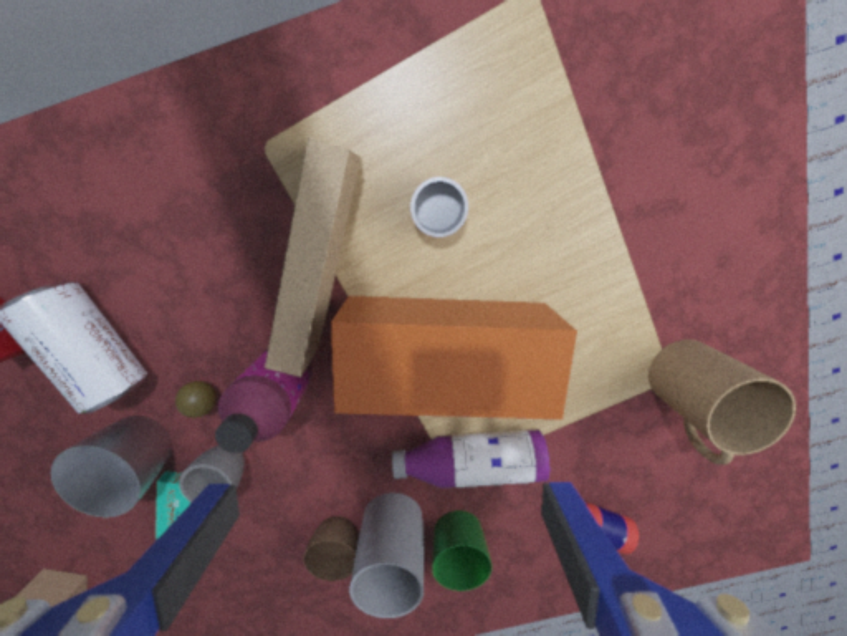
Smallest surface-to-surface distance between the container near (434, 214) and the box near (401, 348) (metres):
0.069
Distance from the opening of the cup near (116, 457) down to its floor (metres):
0.067
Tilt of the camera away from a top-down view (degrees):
17
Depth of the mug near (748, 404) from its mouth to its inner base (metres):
0.096
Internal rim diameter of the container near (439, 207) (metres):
0.045
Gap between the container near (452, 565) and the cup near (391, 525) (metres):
0.013
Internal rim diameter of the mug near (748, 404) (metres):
0.073
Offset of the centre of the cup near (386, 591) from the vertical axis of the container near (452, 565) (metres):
0.086
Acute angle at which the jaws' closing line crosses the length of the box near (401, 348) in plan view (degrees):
3
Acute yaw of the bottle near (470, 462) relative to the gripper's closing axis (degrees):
4
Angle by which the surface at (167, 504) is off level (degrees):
0
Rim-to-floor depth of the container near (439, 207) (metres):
0.038
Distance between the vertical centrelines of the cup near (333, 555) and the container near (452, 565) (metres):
0.156
